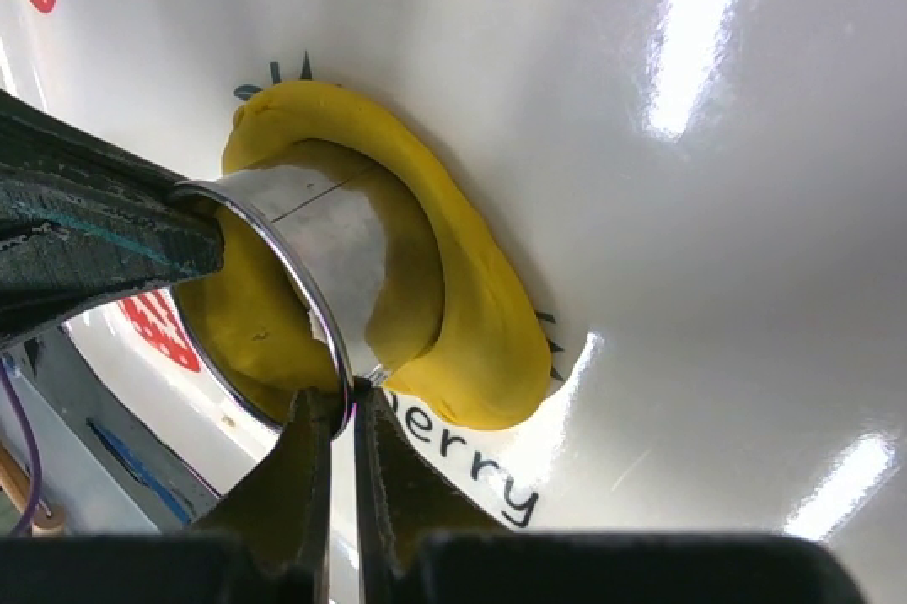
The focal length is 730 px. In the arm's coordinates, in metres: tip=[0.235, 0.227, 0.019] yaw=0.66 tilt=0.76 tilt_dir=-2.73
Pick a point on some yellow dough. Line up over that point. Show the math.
Yellow dough: at (477, 377)
Spot straight below the gripper: (402, 359)
Error right in the picture ≈ 0.020 m
Error up in the picture ≈ 0.010 m, ignoring height (the point only appears below the landing spot because of the viewpoint)
Picture right, in the arm's axes = (cos(yaw), sin(yaw)) = (cos(0.66), sin(0.66)) = (0.790, 0.613)
Picture up, in the arm's axes = (-sin(yaw), cos(yaw)) = (-0.613, 0.790)
Move = error right · picture right + error up · picture up = 0.020 · (0.790, 0.613) + 0.010 · (-0.613, 0.790) = (0.010, 0.020) m
Target = tip + move = (0.235, 0.227) + (0.010, 0.020) = (0.245, 0.247) m
Distance to move = √(0.010² + 0.020²) = 0.022 m
Lined up before the move (within 0.02 m)? 0.022 ≥ 0.02, so no
